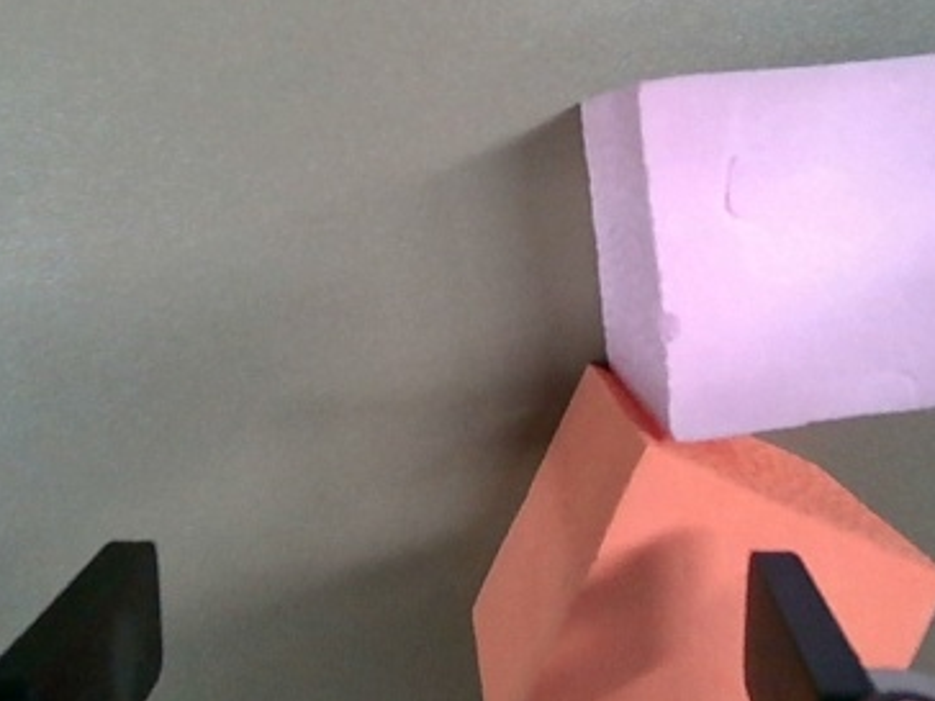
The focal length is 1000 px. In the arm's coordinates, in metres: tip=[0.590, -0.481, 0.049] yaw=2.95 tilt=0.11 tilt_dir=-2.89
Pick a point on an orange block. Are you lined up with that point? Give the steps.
Orange block: at (607, 612)
Where the gripper would land: (445, 498)
Gap right in the picture ≈ 0.025 m
Gap up in the picture ≈ -0.002 m
Picture right, in the arm's axes = (cos(yaw), sin(yaw)) = (cos(2.95), sin(2.95)) = (-0.982, 0.190)
Picture up, in the arm's axes = (-sin(yaw), cos(yaw)) = (-0.190, -0.982)
Move = gap right × picture right + gap up × picture up = 0.025 × (-0.982, 0.190) + (-0.002) × (-0.190, -0.982) = (-0.024, 0.007) m
Goal = tip + move = (0.590, -0.481) + (-0.024, 0.007) = (0.566, -0.474) m
Length of the move = √((-0.024)² + 0.007²) = 0.025 m
Lined up (within 0.02 m)? 0.025 ≥ 0.02, so no
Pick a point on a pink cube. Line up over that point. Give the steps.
Pink cube: at (807, 227)
Where the gripper would land: (445, 498)
Gap right in the picture ≈ 0.060 m
Gap up in the picture ≈ 0.060 m
Picture right, in the arm's axes = (cos(yaw), sin(yaw)) = (cos(2.95), sin(2.95)) = (-0.982, 0.190)
Picture up, in the arm's axes = (-sin(yaw), cos(yaw)) = (-0.190, -0.982)
Move = gap right × picture right + gap up × picture up = 0.060 × (-0.982, 0.190) + 0.060 × (-0.190, -0.982) = (-0.070, -0.048) m
Goal = tip + move = (0.590, -0.481) + (-0.070, -0.048) = (0.520, -0.529) m
Length of the move = √((-0.070)² + (-0.048)²) = 0.085 m
Lined up to begin with (within 0.02 m)? 0.085 ≥ 0.02, so no
